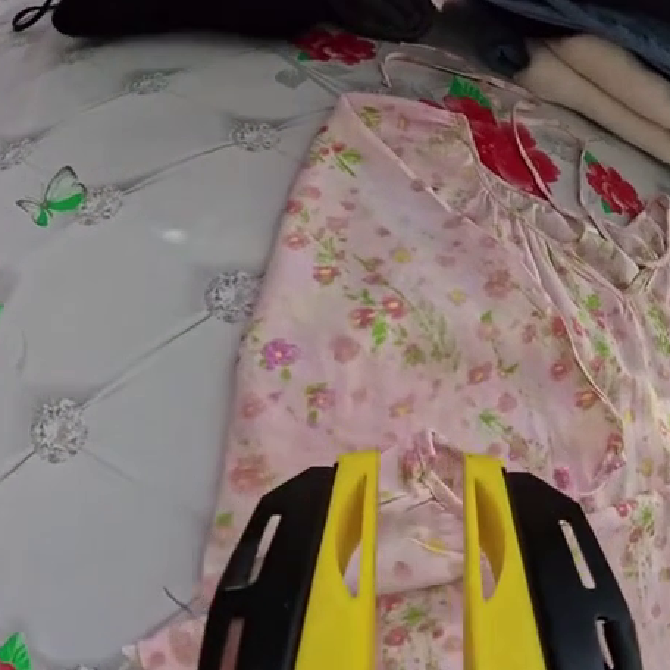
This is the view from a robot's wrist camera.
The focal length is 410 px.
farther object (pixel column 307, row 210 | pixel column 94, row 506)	pixel column 307, row 210
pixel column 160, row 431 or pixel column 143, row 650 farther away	pixel column 160, row 431
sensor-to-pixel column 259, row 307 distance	0.221 m
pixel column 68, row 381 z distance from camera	0.200 m
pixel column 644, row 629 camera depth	0.178 m
